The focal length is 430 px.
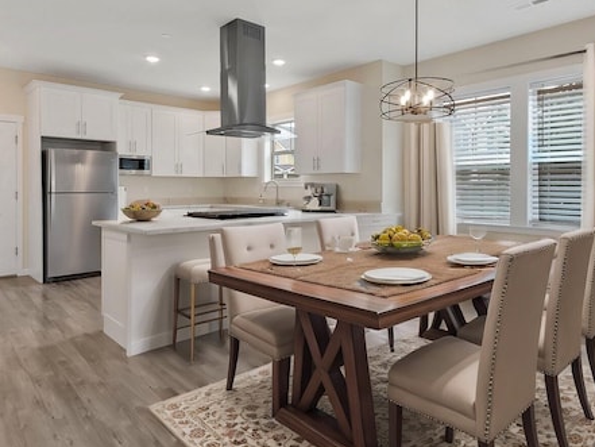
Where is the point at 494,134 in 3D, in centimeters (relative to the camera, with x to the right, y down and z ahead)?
(202, -92, 441)

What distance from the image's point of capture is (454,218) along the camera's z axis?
4653mm

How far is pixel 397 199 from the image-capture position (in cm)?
509

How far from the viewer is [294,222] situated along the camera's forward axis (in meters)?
3.85

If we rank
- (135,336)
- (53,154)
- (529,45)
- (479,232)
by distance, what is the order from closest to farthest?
(479,232), (135,336), (529,45), (53,154)

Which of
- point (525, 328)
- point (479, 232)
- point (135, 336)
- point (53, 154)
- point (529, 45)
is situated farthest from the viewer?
point (53, 154)

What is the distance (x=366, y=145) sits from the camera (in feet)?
16.5

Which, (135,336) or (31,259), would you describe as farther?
(31,259)

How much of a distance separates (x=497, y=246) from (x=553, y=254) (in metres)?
1.13

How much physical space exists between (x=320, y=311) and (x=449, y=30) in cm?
340

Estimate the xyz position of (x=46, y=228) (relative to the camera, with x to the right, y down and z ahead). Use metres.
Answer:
(-3.00, 0.06, 5.13)

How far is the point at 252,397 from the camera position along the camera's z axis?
7.99ft

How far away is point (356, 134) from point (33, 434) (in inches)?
161

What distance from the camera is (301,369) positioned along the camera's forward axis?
2.12 metres

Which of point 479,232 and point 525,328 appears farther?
point 479,232

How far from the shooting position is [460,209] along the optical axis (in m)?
4.78

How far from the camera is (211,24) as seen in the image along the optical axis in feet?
12.4

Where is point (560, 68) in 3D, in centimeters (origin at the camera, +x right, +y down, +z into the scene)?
(237, -140, 385)

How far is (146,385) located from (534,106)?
4086mm

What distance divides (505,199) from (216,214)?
290cm

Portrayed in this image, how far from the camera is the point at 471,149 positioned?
461cm

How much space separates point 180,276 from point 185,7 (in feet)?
7.04

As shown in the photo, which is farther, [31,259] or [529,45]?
[31,259]
